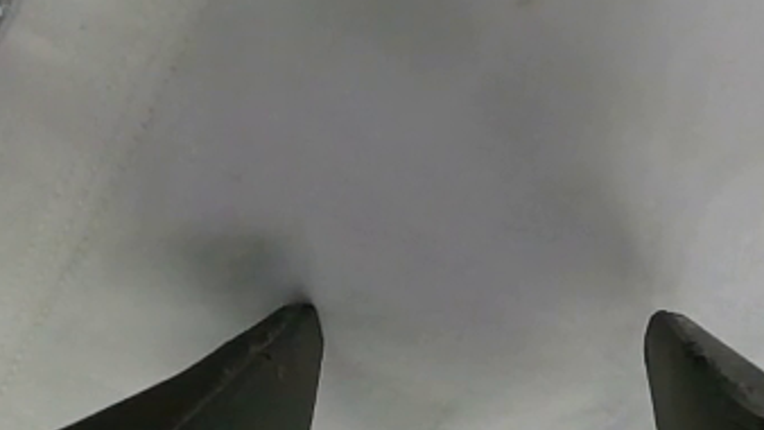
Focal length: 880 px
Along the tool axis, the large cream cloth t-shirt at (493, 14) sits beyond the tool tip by 0.03m.
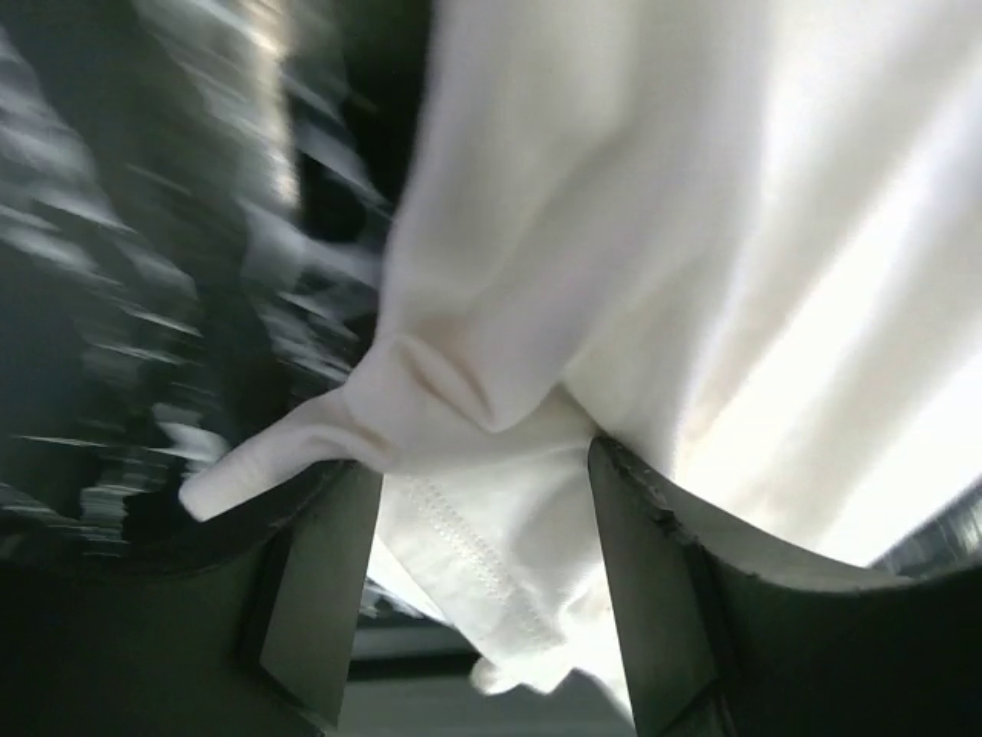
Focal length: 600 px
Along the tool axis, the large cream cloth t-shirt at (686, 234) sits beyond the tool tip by 0.02m.
